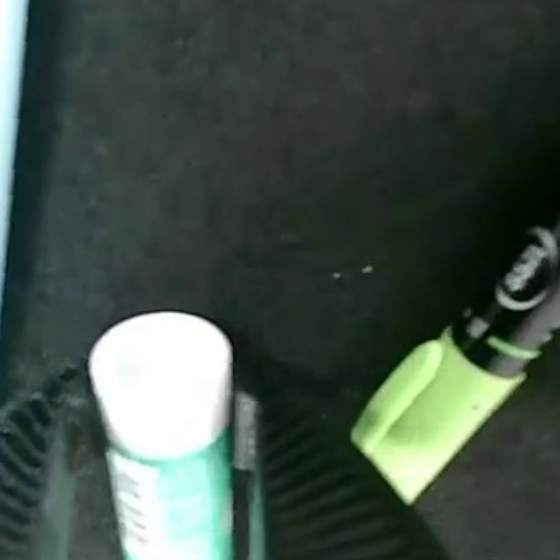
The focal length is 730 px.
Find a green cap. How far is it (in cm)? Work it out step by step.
Pixel: (437, 395)
Endpoints: (393, 371), (468, 439)
Apparent size = sqrt((468 - 393)**2 + (439 - 371)**2) = 101 px
True size ~ 1.5 cm
Distance = focal length * true size / apparent size = 730 * 1.5 / 101 = 10.8 cm
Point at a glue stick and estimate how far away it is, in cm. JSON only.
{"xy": [162, 363], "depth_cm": 11.6}
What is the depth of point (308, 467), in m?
0.102
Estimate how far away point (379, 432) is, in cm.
11.9
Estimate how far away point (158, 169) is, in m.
0.106
